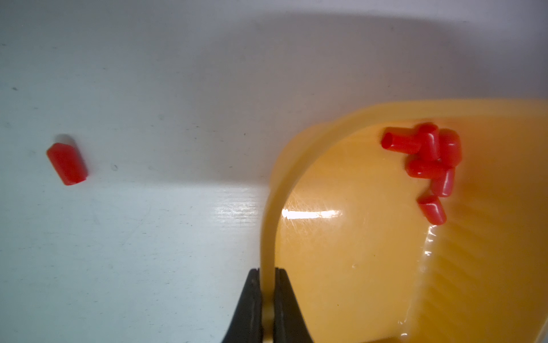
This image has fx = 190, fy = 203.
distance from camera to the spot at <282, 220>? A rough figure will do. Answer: approximately 14 centimetres
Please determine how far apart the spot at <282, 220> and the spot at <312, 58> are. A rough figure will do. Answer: approximately 10 centimetres
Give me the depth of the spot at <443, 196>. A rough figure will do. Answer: approximately 14 centimetres
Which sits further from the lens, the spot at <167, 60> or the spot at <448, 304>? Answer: the spot at <448, 304>
